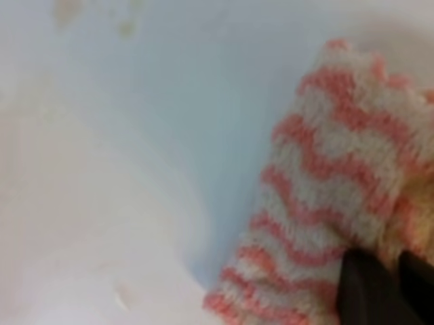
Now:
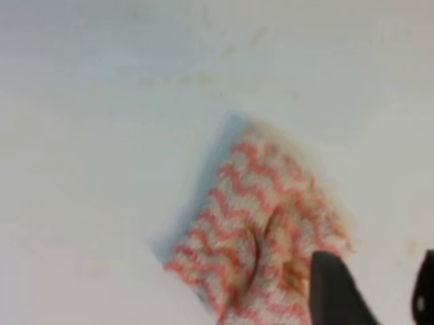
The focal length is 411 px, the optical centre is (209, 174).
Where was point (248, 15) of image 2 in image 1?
out of view
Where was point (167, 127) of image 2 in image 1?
out of view
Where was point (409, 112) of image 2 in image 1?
out of view
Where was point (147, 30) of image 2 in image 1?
out of view
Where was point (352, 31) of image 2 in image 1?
out of view
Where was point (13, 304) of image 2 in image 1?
out of view
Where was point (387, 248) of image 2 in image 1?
out of view
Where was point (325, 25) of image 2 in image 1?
out of view
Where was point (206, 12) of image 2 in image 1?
out of view
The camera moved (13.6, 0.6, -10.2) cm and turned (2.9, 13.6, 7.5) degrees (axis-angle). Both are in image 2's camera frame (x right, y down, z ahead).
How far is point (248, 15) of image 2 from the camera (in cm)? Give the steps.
In image 1: out of view, so can't triangulate
Depth by eye ≈ 29.8 cm
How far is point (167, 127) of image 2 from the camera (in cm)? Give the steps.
In image 1: out of view, so can't triangulate
Depth by eye ≈ 29.7 cm
